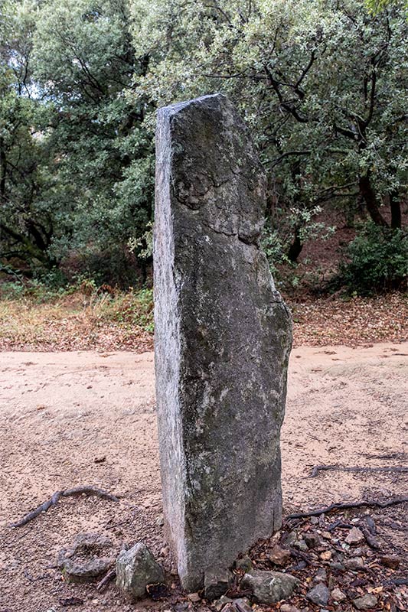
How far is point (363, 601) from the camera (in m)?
2.041
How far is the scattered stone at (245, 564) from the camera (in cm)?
225.0
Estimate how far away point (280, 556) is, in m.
2.311
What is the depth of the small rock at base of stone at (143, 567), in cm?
217.8
